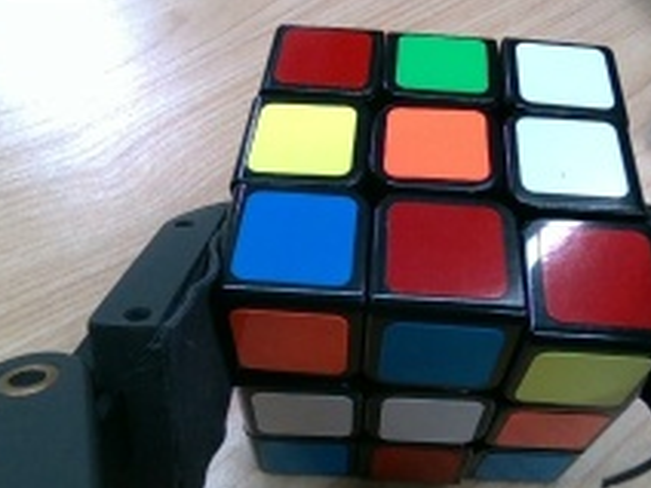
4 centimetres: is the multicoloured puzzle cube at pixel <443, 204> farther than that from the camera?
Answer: yep
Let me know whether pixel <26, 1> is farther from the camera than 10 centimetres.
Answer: yep
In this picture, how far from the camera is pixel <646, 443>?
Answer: The distance between the lens and pixel <646, 443> is 12.5 centimetres.
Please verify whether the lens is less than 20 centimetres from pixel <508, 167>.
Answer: yep
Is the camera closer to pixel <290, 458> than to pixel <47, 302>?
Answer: yep
